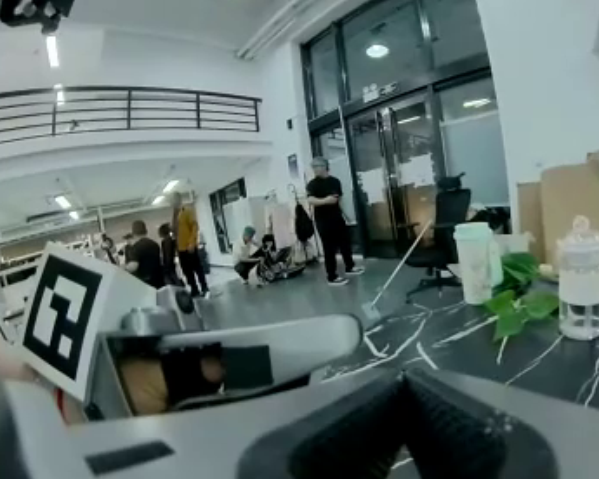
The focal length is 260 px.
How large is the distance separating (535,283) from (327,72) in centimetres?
517.0

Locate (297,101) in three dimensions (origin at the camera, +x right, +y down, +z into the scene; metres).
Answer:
(-0.158, -2.590, 4.806)

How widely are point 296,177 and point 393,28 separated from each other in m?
3.08

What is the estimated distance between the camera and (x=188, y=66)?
4.75 meters

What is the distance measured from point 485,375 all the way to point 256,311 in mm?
3142

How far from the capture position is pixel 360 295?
9.218ft

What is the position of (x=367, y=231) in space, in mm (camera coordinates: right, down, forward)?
(1102, -132, 4274)

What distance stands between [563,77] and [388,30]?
284.2cm

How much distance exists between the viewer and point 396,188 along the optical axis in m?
3.70

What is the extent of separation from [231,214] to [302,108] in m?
2.75

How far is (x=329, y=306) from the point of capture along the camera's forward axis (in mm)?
2791

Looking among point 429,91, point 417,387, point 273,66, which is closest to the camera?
point 417,387

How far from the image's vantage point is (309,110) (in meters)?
4.90

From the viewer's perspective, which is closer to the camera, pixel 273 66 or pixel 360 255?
pixel 360 255

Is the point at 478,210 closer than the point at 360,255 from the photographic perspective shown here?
Yes

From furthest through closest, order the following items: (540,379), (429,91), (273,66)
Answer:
(273,66)
(429,91)
(540,379)

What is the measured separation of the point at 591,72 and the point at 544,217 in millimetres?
1720

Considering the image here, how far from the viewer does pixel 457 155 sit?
2.96m

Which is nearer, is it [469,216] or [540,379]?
[540,379]

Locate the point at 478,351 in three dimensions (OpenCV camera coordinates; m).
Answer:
(0.281, 0.193, 0.342)

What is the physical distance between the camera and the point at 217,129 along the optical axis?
16.765 ft

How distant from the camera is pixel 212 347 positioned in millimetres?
130

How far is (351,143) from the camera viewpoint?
4.24 m
